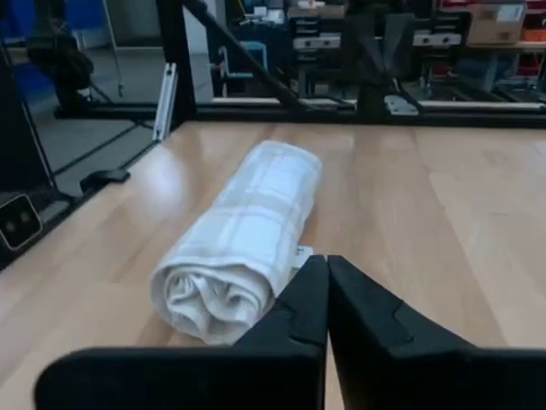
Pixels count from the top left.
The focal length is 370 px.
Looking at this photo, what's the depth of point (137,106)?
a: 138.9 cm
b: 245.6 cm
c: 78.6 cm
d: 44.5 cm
c

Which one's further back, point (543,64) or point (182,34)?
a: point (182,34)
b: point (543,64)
b

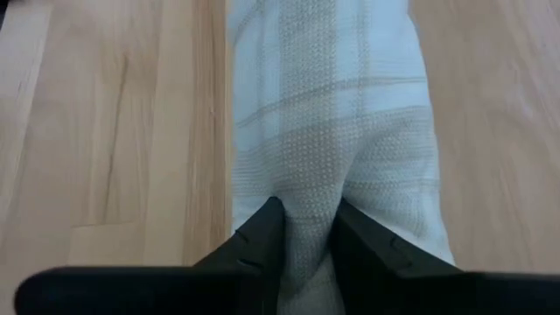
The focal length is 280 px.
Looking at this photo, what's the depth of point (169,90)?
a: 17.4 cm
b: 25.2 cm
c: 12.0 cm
a

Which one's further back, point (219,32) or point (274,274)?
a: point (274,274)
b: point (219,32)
b

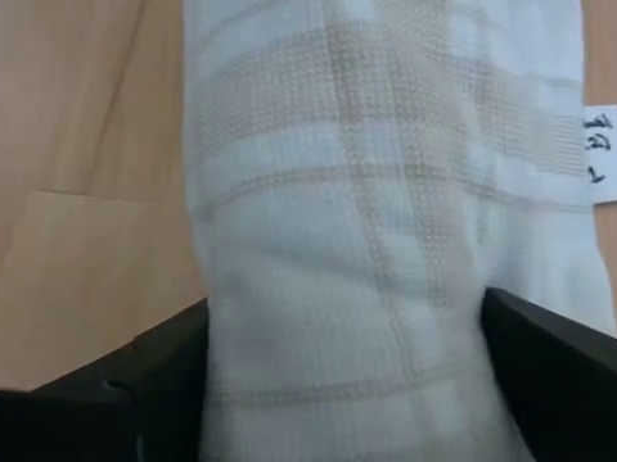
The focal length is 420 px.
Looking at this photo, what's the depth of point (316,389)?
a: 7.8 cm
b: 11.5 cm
a

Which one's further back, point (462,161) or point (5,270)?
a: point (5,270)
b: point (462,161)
a

